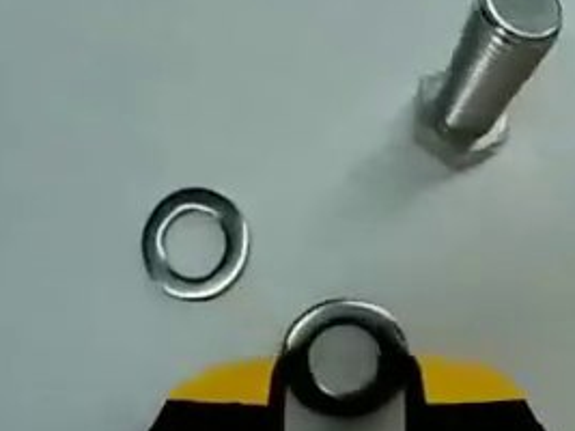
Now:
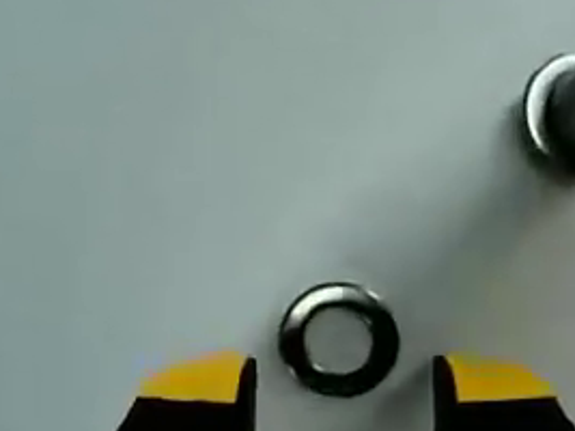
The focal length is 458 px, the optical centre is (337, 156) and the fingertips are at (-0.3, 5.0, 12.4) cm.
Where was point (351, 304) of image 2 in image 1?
[214, 215]
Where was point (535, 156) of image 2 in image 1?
[427, 135]
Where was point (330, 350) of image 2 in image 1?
[188, 253]
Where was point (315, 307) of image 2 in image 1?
[184, 208]
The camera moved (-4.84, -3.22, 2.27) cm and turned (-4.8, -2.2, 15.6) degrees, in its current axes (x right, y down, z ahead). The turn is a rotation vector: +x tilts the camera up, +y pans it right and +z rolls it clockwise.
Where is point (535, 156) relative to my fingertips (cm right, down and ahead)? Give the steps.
In image 1: (427, 135)
Lens distortion: too large to triangulate
Depth by eye ≈ 13.4 cm
Right of the camera ≈ 6.2 cm
Down from the camera ≈ 0.0 cm
From the fingertips = (right, down, depth) - fingertips = (6.2, 0.0, 13.4) - (-0.3, 5.0, 12.4) = (6.5, -5.0, 1.0) cm
Between the fingers? no
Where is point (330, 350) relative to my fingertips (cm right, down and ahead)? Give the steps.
In image 1: (188, 253)
Lens distortion: too large to triangulate
Depth by eye ≈ 13.2 cm
Right of the camera ≈ -0.2 cm
Down from the camera ≈ 6.0 cm
From the fingertips = (right, down, depth) - fingertips = (-0.2, 6.0, 13.2) - (-0.3, 5.0, 12.4) = (0.1, 1.0, 0.8) cm
Between the fingers? maybe
